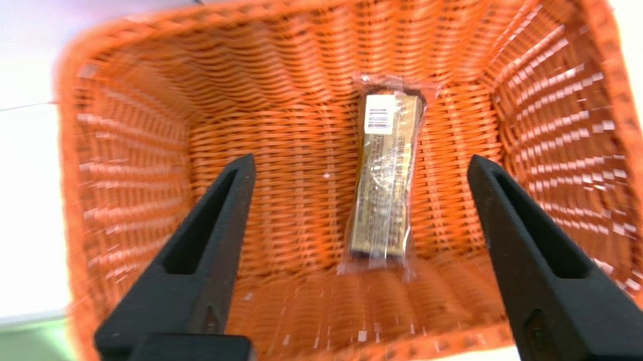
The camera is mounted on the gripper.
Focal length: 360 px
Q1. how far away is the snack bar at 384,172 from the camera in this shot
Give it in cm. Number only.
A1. 21.4

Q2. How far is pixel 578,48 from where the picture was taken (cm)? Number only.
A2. 18.6

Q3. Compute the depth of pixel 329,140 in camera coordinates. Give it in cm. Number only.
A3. 26.0

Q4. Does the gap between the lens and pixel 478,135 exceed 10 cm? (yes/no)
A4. yes

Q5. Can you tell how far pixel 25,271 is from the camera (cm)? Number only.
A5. 28.0

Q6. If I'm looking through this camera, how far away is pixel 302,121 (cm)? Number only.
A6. 26.3

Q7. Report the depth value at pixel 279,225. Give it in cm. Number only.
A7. 25.5

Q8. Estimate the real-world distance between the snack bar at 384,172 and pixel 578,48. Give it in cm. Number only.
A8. 12.4

